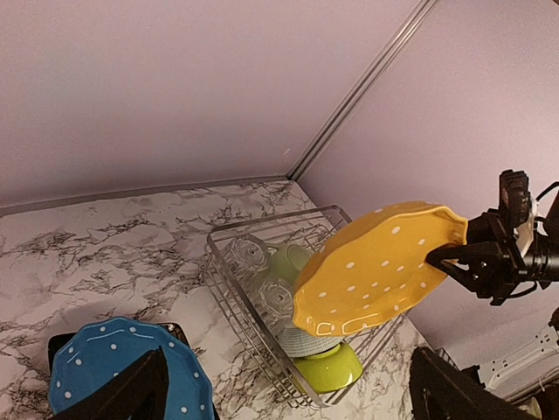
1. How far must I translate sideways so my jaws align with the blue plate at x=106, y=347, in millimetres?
Left by 217 mm
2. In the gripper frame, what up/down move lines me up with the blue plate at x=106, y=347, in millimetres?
Down by 175 mm
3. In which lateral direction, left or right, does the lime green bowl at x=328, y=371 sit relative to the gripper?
Right
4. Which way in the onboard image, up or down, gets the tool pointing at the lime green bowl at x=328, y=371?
Down
